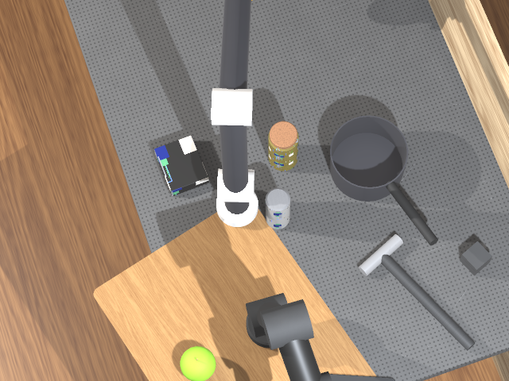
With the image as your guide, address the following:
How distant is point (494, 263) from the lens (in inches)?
138.29

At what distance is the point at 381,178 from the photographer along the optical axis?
3.58 meters

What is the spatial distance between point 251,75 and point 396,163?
1.271 ft

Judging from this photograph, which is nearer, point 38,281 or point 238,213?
point 238,213

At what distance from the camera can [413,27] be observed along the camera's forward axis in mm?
3699

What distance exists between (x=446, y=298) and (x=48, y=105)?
1.55 m

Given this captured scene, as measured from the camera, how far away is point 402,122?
11.885 ft

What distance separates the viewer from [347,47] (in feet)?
12.09

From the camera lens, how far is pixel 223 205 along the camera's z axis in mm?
3525

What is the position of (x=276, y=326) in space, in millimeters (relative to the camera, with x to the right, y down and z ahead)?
(40, 251, 2963)

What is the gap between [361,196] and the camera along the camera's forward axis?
353.1cm

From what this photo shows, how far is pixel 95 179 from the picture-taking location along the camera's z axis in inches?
177.09

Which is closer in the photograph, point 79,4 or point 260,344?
point 260,344

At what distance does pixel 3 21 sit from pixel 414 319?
1776 millimetres

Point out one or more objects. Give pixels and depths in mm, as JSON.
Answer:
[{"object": "pot", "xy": [373, 164], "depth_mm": 3586}, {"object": "block", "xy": [475, 258], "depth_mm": 3468}]

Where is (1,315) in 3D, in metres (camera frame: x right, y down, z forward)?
(-0.688, 0.340, 4.373)

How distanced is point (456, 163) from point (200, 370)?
0.75 metres
